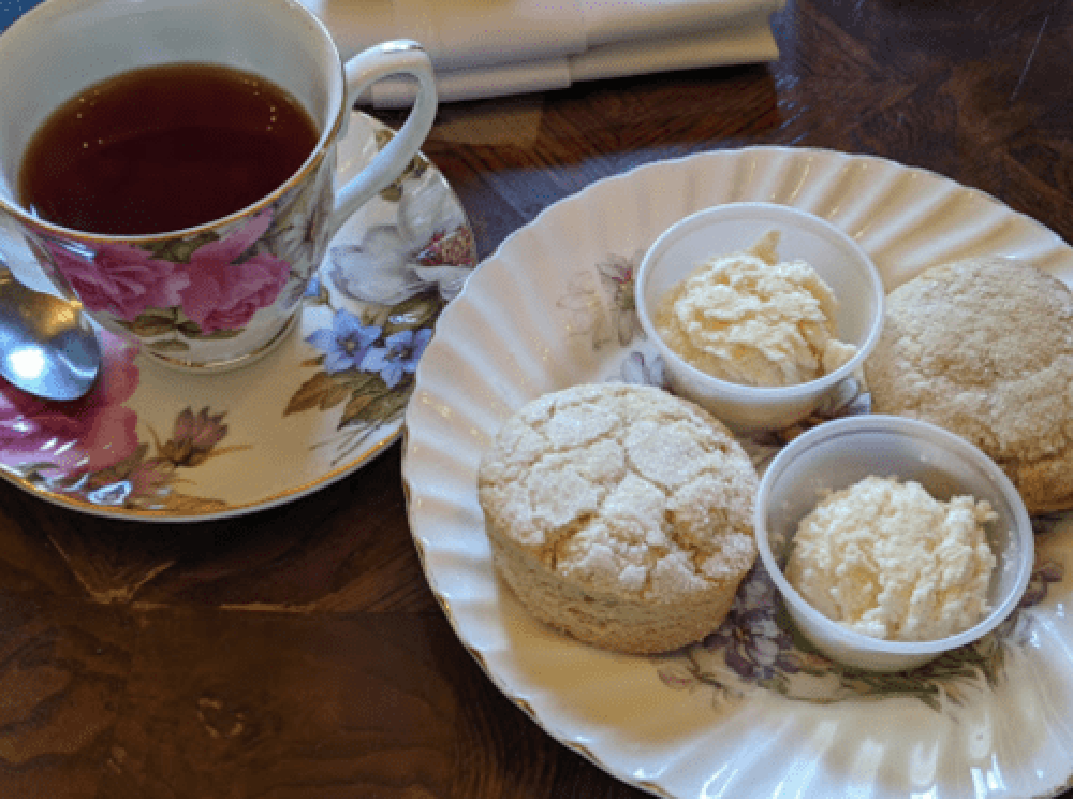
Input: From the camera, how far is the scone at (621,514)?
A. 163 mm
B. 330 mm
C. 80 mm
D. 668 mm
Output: B.
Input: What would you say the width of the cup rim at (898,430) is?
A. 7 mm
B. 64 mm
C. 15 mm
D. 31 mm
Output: B.
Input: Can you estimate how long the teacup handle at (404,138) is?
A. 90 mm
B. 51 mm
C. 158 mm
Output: B.
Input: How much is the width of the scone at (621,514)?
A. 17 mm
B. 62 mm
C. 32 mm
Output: B.
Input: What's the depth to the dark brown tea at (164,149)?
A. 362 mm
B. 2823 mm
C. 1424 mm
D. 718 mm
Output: A.
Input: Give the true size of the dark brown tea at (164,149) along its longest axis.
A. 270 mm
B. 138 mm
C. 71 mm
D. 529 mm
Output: C.
